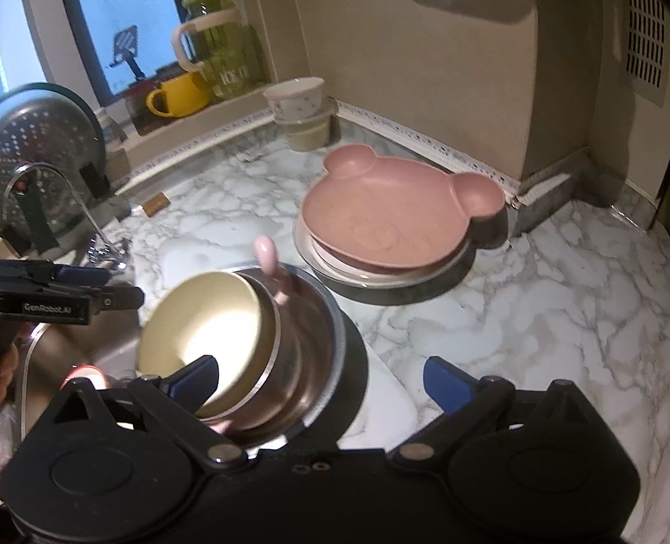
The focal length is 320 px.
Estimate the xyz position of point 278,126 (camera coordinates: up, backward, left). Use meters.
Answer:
(0.305, -0.630, 0.115)

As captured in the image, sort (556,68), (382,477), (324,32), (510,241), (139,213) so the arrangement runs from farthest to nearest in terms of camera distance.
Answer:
(139,213), (324,32), (510,241), (556,68), (382,477)

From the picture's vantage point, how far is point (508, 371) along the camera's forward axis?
0.850 ft

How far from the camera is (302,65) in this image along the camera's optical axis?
58.0 centimetres

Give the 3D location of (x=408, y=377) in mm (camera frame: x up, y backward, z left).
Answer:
(-92, -273, -66)

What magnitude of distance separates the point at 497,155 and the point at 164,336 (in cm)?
39.5

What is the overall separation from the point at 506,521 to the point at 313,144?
626 millimetres

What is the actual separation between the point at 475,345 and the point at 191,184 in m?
0.567

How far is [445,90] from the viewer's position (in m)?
0.347

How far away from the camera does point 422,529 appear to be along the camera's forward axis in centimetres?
3.7

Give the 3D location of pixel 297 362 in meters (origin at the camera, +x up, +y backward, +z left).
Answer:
(-0.070, -0.245, 0.029)

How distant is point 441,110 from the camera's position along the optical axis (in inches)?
14.71

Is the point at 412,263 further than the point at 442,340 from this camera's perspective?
Yes

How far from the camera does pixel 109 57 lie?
427 mm

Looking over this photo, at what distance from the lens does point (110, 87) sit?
483mm

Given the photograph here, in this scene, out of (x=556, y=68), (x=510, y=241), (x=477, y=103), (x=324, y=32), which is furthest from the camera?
(x=324, y=32)

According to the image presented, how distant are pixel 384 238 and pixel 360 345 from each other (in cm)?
12.8

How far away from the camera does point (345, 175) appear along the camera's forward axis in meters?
0.425

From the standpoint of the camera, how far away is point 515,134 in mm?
295

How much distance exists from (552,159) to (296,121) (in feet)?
1.393

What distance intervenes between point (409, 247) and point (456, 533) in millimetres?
327

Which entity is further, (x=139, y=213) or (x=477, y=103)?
(x=139, y=213)

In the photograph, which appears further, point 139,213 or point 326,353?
point 139,213
